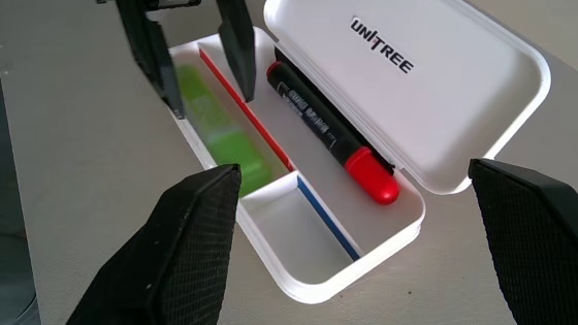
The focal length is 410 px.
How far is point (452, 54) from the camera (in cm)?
23.3
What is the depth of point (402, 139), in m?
0.262
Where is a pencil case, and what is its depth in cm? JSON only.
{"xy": [434, 90], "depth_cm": 24.4}
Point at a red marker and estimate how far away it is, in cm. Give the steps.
Position in the image: (330, 135)
Endpoints: (323, 141), (343, 124)
Apparent size = √((343 - 323)² + (141 - 124)²) = 26 px
Real size ≈ 2.0 cm
Depth = focal length × real size / apparent size = 410 × 2.0 / 26 = 31.5 cm
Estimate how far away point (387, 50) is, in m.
0.264
